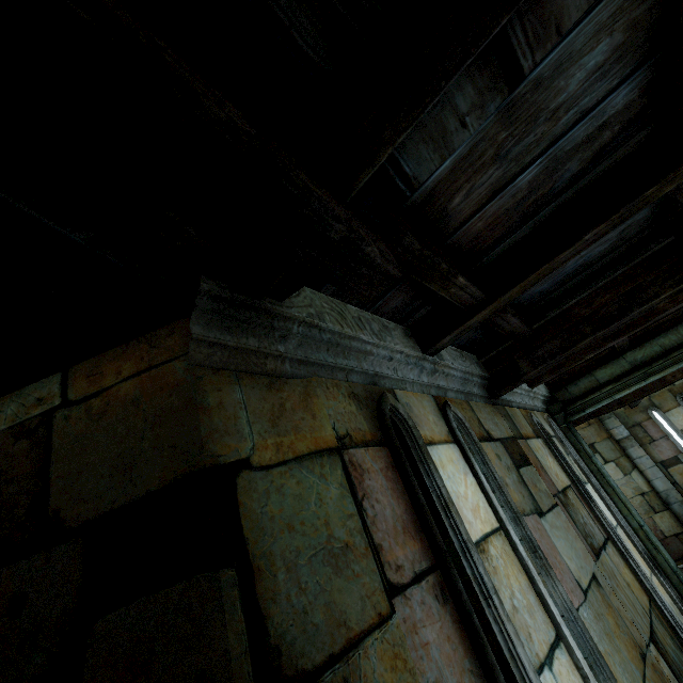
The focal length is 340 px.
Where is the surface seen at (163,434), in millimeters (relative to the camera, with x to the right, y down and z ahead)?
(-748, 393, 1438)

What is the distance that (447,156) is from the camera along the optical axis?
1.49 m

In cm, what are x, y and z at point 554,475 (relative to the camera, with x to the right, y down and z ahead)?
(254, 160, 408)

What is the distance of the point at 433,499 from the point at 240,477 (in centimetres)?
126

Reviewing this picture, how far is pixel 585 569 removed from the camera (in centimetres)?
301

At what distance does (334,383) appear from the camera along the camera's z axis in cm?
209

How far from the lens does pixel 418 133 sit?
136cm

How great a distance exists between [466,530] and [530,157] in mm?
2214

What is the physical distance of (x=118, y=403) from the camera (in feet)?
5.13

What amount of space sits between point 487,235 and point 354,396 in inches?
57.7

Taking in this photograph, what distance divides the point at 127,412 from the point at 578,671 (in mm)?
2903

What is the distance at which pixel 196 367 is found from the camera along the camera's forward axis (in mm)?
1582

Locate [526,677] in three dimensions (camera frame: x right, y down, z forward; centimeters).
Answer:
(90, 163, 166)

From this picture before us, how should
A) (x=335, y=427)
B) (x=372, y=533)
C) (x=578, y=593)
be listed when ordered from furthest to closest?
1. (x=578, y=593)
2. (x=335, y=427)
3. (x=372, y=533)

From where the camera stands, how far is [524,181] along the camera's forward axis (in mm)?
2111

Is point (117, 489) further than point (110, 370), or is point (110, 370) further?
point (110, 370)

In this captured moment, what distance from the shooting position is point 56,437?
1554 mm

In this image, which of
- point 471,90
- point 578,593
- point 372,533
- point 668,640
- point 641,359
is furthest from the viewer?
point 641,359

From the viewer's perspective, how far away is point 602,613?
107 inches

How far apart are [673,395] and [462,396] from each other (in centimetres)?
1302

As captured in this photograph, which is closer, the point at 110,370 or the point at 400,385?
the point at 110,370

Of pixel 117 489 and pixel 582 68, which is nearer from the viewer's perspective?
pixel 117 489

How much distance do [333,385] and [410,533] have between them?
0.88m
